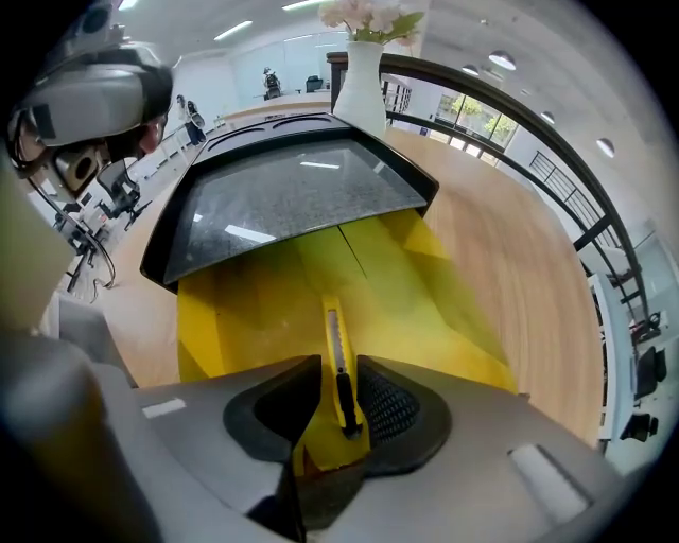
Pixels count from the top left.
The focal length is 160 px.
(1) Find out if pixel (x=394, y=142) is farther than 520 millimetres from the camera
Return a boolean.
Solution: false
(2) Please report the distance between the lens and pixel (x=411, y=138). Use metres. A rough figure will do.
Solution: approx. 0.38 metres
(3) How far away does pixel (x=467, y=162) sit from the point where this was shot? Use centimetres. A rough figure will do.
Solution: approx. 34 centimetres
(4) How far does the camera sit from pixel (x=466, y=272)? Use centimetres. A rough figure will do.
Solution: approx. 17 centimetres
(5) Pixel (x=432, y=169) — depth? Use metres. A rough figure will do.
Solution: approx. 0.29 metres
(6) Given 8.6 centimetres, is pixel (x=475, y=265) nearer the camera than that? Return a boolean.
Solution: false
